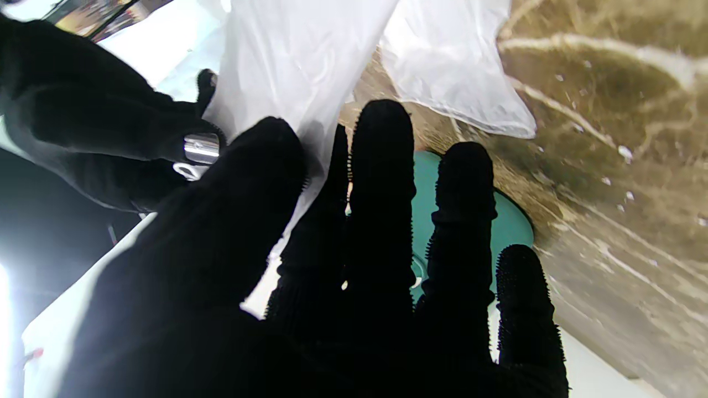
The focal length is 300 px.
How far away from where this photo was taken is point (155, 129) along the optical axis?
0.430 ft

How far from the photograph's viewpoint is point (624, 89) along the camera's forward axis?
0.116 m

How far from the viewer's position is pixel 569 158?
16.8 cm

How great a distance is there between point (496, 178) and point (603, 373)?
1.374ft

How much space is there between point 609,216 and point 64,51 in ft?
1.003

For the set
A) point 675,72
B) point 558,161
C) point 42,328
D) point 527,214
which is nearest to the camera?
point 675,72

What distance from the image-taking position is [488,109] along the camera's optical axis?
0.612ft

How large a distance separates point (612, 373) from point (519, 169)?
0.442m

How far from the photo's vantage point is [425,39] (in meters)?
0.180

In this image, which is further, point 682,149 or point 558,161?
point 558,161

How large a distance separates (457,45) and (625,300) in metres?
0.248

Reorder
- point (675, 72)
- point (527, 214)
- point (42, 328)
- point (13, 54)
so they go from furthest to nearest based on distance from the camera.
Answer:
point (42, 328) > point (527, 214) > point (13, 54) > point (675, 72)

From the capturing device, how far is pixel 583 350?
46.6 centimetres

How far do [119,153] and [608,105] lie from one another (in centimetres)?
21.3

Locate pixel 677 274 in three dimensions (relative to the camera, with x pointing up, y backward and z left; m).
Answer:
(-0.041, -0.173, -0.187)

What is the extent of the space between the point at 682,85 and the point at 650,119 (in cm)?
1.9

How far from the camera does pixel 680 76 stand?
0.322 feet

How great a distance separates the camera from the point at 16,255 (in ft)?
7.897

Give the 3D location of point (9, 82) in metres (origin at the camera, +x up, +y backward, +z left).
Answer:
(0.053, -0.127, 0.151)

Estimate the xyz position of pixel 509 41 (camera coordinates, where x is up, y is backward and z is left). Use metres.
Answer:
(0.076, -0.140, -0.070)

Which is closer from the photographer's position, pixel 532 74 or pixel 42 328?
pixel 532 74

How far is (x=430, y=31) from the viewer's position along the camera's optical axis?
0.565 ft

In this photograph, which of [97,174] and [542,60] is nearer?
[542,60]
